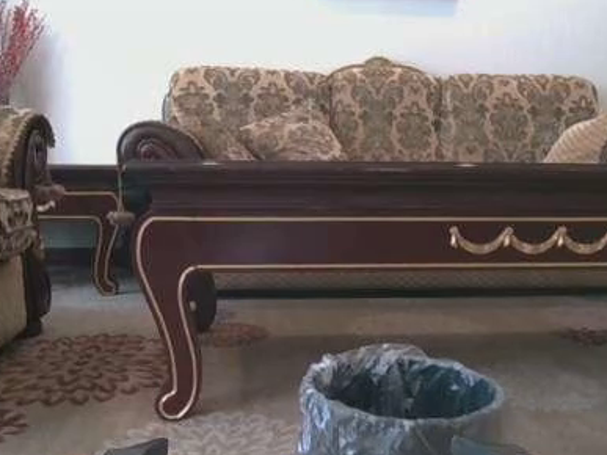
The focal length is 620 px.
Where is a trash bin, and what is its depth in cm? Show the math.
Location: (388, 436)
Endpoints: (304, 420), (500, 426)
Span in pixels = √((500 - 304)² + (426 - 420)²) = 196 px
Actual span ≈ 19.9 cm
Depth = focal length × actual span / span in pixels = 620 × 19.9 / 196 = 62.9 cm
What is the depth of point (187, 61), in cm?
304.5
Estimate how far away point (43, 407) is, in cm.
130.7
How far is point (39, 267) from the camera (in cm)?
182.9
